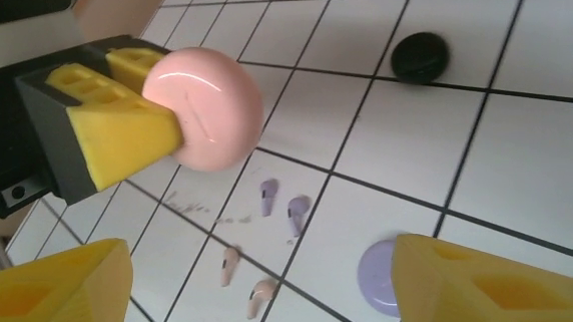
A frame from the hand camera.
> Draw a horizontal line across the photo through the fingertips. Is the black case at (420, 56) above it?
Yes.
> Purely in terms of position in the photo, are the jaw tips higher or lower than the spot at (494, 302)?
In the photo, the jaw tips appear higher than the spot at (494, 302).
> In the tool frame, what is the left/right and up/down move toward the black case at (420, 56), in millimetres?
To line the gripper up with the black case at (420, 56) in its own frame, it should move 139 millimetres to the right and 35 millimetres down.
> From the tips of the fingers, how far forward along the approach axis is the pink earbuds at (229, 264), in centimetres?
That'd be 19.3 centimetres.
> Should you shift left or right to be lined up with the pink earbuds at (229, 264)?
Confirmed: left.
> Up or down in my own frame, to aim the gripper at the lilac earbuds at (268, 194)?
In the gripper frame, the vertical direction toward the lilac earbuds at (268, 194) is down.
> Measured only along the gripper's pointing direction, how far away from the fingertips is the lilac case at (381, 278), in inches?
About 4.7 inches.
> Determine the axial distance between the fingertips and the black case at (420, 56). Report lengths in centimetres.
Approx. 25.1 centimetres.
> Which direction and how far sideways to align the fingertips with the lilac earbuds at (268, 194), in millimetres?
Close to 13 millimetres to the right.
